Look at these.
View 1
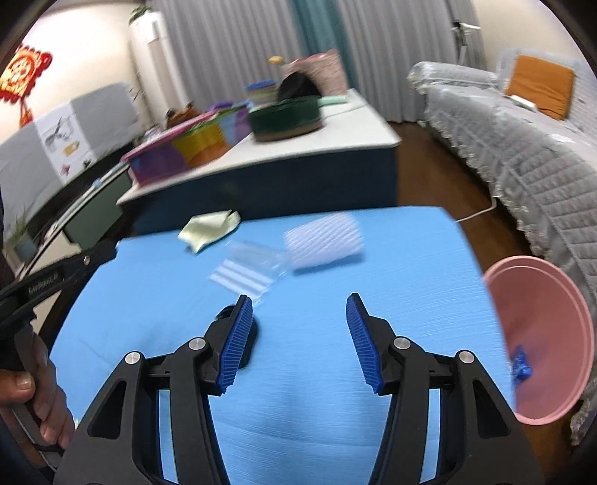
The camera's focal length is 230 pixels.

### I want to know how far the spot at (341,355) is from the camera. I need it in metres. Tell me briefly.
0.185 meters.

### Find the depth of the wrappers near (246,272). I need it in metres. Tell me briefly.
That's 0.290 meters.

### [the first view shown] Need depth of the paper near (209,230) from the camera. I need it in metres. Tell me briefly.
Depth: 0.347 meters.

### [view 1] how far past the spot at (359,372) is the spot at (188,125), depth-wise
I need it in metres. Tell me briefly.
by 0.161 meters

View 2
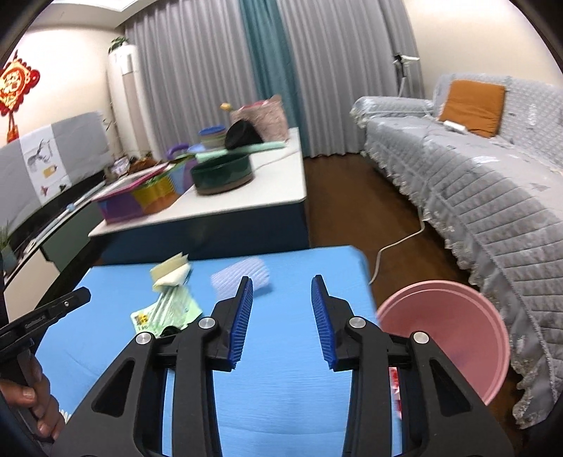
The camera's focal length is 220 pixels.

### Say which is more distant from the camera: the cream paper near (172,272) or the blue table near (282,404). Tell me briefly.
The cream paper is more distant.

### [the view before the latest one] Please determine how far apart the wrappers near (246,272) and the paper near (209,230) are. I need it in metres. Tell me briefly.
I'd say 0.112 meters.

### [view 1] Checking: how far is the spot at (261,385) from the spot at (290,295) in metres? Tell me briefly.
Estimated: 0.105 meters.

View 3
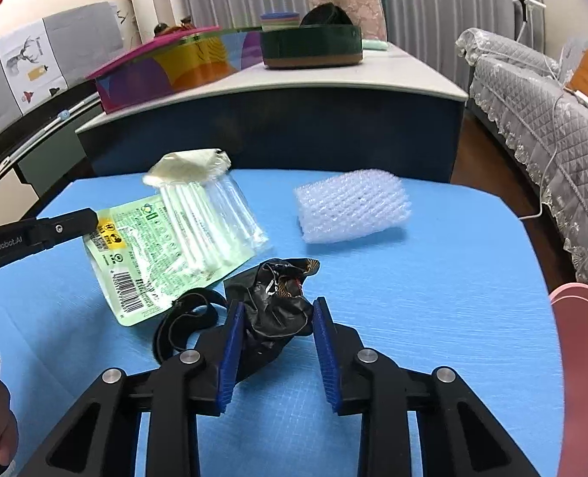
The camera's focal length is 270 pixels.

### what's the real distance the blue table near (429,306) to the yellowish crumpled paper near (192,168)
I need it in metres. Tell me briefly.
Around 0.264 meters.

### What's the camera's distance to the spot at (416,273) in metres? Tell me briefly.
Close to 0.180 meters.

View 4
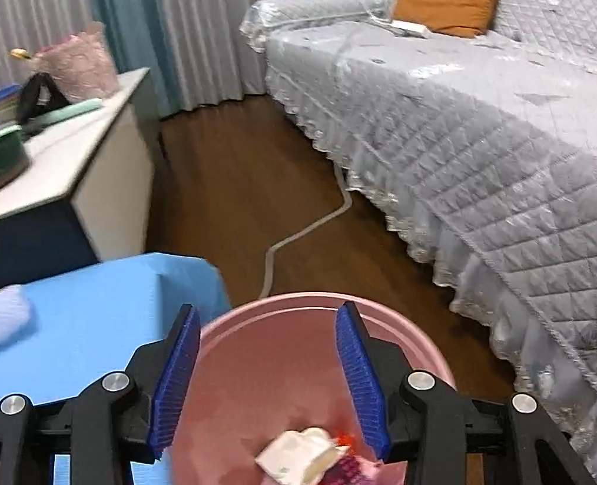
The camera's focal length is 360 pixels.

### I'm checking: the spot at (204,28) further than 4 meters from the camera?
no

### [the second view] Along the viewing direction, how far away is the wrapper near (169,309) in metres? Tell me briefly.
0.307 meters or so.

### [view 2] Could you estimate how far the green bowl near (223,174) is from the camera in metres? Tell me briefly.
The green bowl near (223,174) sits about 0.419 meters away.

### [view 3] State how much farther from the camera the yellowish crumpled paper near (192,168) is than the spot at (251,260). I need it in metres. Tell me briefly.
Estimated 0.067 meters.

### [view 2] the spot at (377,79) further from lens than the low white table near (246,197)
yes

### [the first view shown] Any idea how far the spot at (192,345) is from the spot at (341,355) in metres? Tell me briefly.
Estimated: 0.150 meters.

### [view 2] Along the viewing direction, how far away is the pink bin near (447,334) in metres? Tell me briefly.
The camera is 0.300 meters from the pink bin near (447,334).

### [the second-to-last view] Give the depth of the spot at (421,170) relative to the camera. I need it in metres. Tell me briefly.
The spot at (421,170) sits about 0.256 meters away.

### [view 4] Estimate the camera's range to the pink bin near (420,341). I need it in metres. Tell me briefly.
Roughly 0.304 meters.

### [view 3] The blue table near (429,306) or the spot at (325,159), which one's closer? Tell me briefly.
The blue table near (429,306) is the nearer one.

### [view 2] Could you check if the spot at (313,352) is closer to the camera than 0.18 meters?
no

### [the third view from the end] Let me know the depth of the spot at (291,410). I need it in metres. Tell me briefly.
Estimated at 0.168 meters.

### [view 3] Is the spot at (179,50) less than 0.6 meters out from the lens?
yes

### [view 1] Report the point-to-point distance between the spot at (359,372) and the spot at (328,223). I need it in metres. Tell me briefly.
It's about 0.165 meters.

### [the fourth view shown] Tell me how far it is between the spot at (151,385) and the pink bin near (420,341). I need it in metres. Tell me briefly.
I get 0.274 meters.

